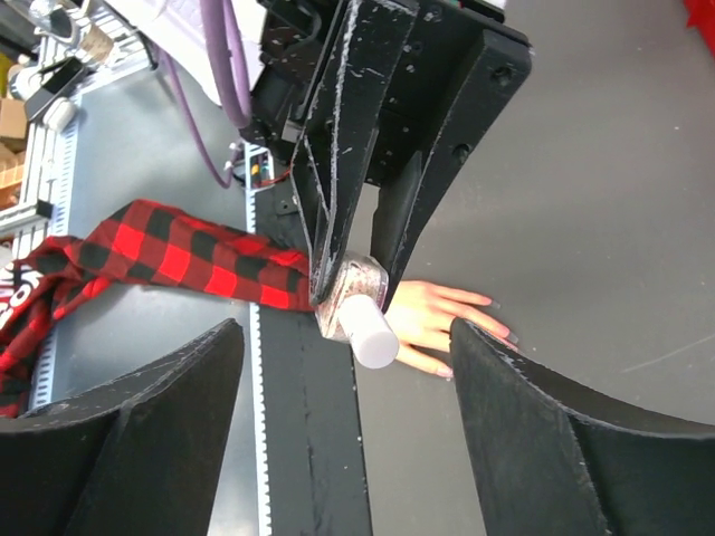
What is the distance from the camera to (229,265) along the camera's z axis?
52.0 centimetres

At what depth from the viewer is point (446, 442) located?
1.447 ft

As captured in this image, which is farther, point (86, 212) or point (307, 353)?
point (86, 212)

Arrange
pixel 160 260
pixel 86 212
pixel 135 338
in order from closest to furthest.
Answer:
pixel 160 260
pixel 135 338
pixel 86 212

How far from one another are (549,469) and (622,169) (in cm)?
47.0

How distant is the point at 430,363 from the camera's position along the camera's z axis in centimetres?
45.0

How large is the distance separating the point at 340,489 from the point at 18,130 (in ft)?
7.144

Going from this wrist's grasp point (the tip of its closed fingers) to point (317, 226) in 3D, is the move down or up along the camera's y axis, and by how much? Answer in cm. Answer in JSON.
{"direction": "up", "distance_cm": 4.1}

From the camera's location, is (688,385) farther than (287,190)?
No

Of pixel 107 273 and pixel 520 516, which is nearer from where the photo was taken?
pixel 520 516

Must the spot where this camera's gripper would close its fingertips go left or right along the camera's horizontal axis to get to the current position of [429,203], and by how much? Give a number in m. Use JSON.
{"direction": "right", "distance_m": 0.034}

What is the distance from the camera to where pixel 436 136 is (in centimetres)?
17.8

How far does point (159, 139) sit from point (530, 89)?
1.809ft

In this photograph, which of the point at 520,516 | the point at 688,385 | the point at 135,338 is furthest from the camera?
the point at 135,338

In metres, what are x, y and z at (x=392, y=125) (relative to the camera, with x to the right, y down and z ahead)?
(0.016, -0.067, 0.201)

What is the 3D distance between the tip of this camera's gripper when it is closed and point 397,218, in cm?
6.9

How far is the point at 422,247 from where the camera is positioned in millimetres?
503

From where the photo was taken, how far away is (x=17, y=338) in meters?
0.612

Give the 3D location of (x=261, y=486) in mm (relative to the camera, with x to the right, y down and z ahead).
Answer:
(-108, 242, 491)

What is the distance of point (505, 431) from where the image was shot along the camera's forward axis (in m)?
0.097

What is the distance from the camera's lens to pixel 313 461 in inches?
18.85

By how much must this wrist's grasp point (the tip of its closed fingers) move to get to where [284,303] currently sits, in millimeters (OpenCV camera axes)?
(-80, 16, 352)

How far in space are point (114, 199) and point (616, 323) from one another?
71.2 cm

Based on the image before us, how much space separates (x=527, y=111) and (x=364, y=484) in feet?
1.487

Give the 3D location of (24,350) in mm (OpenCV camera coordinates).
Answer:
(-474, 112, 615)

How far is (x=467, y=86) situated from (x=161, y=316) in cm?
55.0

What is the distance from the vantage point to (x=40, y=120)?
0.804 meters
